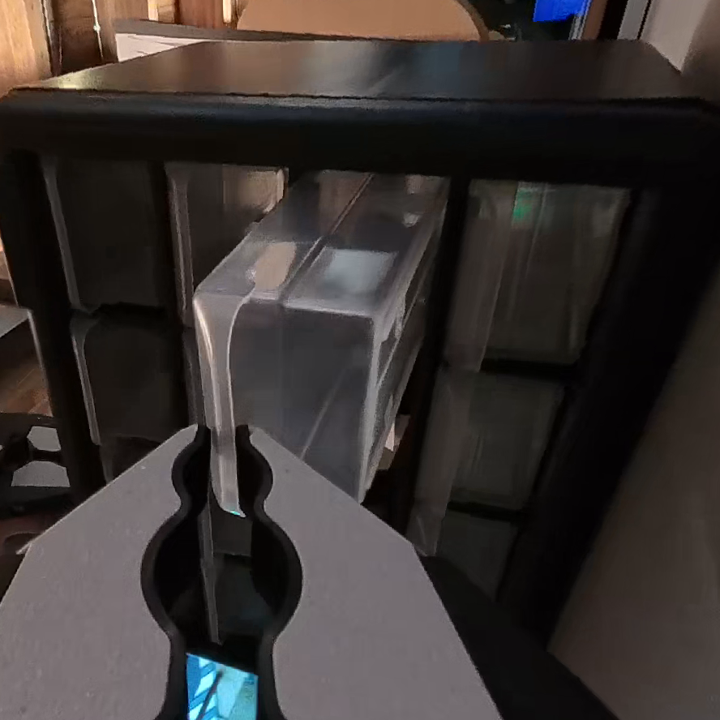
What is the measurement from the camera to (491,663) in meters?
0.077

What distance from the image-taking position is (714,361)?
0.552 ft

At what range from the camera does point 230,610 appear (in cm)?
30.8

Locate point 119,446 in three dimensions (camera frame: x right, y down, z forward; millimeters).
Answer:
(-106, 39, 269)

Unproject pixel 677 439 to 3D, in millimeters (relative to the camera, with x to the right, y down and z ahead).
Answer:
(73, 23, 176)

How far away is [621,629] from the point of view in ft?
0.575

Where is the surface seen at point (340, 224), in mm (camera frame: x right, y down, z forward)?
(-7, -31, 173)

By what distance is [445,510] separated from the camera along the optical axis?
0.790 ft

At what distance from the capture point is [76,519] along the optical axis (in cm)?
9.2

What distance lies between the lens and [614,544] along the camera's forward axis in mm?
205

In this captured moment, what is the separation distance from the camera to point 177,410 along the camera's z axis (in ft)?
0.841

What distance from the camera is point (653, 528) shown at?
174 millimetres
